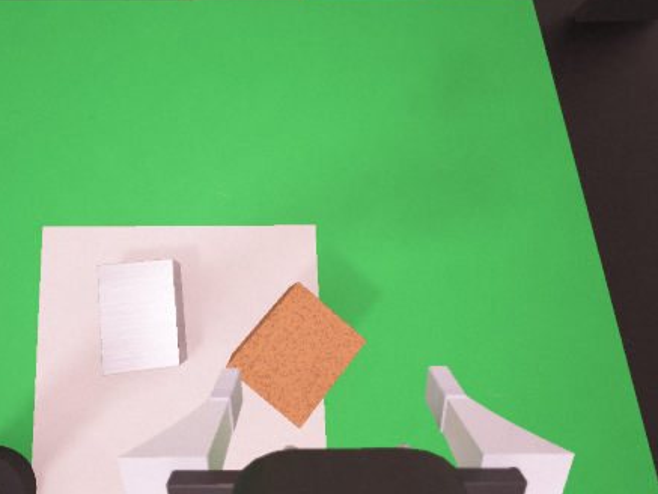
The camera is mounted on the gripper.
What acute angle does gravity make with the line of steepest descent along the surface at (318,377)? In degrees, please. Roughly 90°
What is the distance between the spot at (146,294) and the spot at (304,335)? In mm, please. Roughly 159 mm
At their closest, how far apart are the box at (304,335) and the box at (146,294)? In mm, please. Roughly 46 mm
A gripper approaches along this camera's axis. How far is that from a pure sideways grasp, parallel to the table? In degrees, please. Roughly 73°
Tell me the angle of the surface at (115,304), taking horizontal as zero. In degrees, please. Roughly 0°
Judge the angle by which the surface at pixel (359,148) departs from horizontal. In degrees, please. Roughly 0°
